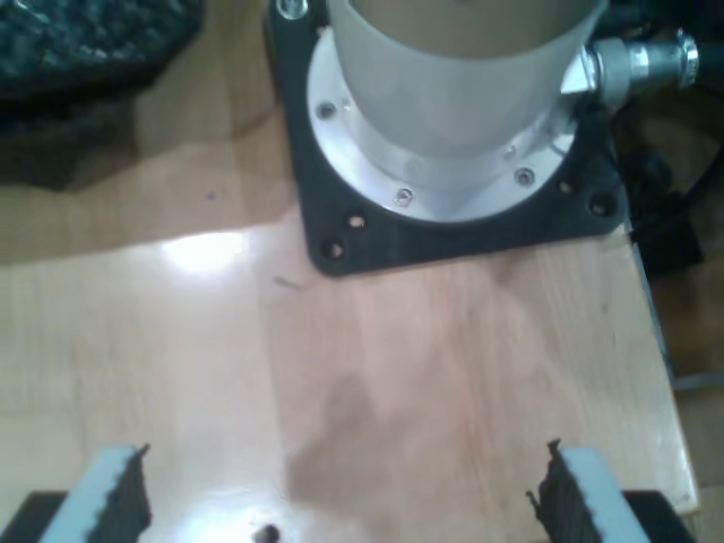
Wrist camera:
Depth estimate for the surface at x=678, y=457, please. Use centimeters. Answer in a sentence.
From the viewpoint of this photo, the surface at x=678, y=457 is 29.6 cm away.
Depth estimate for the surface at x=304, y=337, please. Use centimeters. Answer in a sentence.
From the viewpoint of this photo, the surface at x=304, y=337 is 30.9 cm away.
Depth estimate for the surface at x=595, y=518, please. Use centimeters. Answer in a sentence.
From the viewpoint of this photo, the surface at x=595, y=518 is 10.3 cm away.
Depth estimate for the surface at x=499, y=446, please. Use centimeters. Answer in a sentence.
From the viewpoint of this photo, the surface at x=499, y=446 is 29.8 cm away.
